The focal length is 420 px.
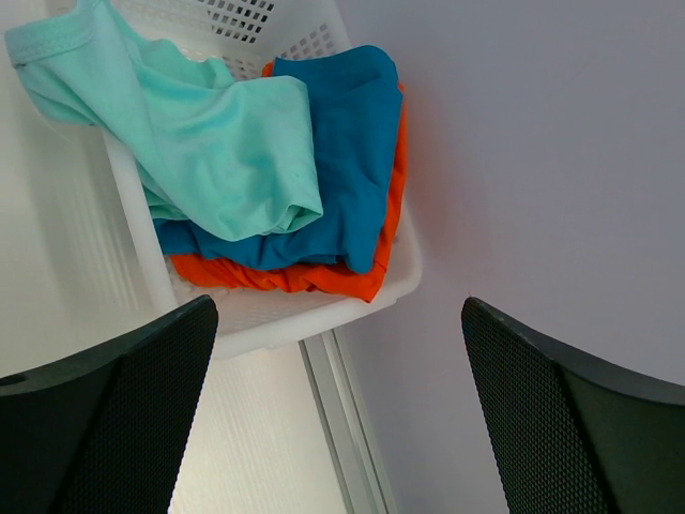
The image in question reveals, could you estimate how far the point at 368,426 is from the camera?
0.460 m

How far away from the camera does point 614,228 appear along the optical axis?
0.991 feet

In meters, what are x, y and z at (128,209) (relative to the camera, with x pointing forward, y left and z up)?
(0.233, 0.121, 0.026)

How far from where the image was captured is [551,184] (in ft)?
1.073

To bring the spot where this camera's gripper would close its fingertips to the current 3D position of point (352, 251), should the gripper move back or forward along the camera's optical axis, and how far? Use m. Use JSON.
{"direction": "forward", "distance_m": 0.170}

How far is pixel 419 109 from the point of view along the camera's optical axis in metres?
0.398

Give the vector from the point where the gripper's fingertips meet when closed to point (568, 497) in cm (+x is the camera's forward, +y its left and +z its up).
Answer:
(-6.8, -4.7, -2.9)

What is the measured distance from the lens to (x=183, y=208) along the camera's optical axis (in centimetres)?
27.0

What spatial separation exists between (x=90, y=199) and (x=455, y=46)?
32.7 centimetres

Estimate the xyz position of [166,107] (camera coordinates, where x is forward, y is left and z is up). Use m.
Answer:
(0.317, 0.135, 0.113)

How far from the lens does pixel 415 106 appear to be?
1.313 feet

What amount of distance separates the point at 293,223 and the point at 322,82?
0.524 feet

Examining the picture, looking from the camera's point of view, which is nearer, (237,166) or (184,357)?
(184,357)

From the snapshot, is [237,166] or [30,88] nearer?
[30,88]

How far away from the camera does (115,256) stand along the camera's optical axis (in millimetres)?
319

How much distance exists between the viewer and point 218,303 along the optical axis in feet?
1.165

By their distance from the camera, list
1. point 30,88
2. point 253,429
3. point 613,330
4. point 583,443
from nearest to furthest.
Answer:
1. point 583,443
2. point 30,88
3. point 613,330
4. point 253,429

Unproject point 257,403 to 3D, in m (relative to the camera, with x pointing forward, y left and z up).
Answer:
(0.361, 0.075, -0.126)

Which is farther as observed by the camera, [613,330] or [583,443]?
[613,330]

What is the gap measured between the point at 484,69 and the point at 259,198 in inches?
8.56

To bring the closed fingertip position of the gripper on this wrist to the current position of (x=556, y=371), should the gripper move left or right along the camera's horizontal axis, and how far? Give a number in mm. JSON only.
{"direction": "right", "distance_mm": 47}

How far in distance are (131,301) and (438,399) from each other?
0.303m

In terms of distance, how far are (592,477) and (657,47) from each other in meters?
0.309

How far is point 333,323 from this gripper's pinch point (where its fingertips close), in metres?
0.163

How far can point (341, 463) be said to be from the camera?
406mm

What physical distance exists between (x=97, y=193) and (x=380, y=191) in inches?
8.67

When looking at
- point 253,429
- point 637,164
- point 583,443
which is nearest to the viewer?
point 583,443
